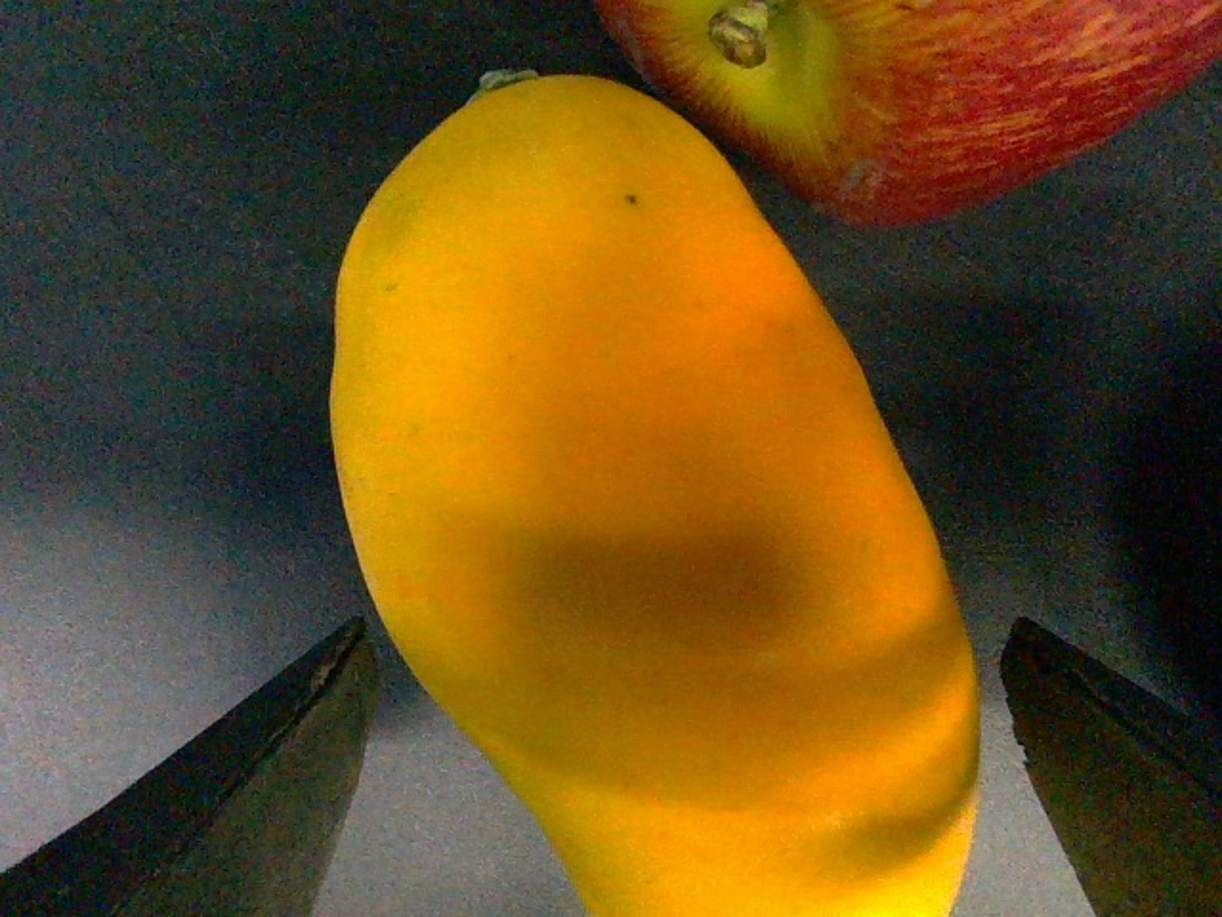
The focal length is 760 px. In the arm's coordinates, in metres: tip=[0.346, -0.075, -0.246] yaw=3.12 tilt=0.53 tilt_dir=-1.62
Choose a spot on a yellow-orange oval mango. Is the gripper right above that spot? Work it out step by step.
Yellow-orange oval mango: pixel (650, 480)
Where the gripper would land: (671, 638)
Offset right in the image ≈ -0.005 m
Offset up in the image ≈ 0.021 m
Image right, in the arm's axes = (cos(yaw), sin(yaw)) = (cos(3.12), sin(3.12)) = (-1.000, 0.022)
Image up, in the arm's axes = (-sin(yaw), cos(yaw)) = (-0.022, -1.000)
Move = offset right × image right + offset up × image up = -0.005 × (-1.000, 0.022) + 0.021 × (-0.022, -1.000) = (0.005, -0.021) m
Target = tip + move = (0.346, -0.075) + (0.005, -0.021) = (0.351, -0.096) m
Length of the move = √(0.005² + (-0.021)²) = 0.022 m
Lined up (within 0.02 m)? 0.022 ≥ 0.02, so no
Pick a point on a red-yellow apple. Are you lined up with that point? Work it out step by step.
Red-yellow apple: pixel (936, 98)
Where the gripper would land: (671, 638)
Offset right in the image ≈ 0.019 m
Offset up in the image ≈ 0.056 m
Image right, in the arm's axes = (cos(yaw), sin(yaw)) = (cos(3.12), sin(3.12)) = (-1.000, 0.022)
Image up, in the arm's axes = (-sin(yaw), cos(yaw)) = (-0.022, -1.000)
Move = offset right × image right + offset up × image up = 0.019 × (-1.000, 0.022) + 0.056 × (-0.022, -1.000) = (-0.020, -0.056) m
Target = tip + move = (0.346, -0.075) + (-0.020, -0.056) = (0.326, -0.131) m
Length of the move = √((-0.020)² + (-0.056)²) = 0.059 m
Lined up (within 0.02 m)? 0.059 ≥ 0.02, so no
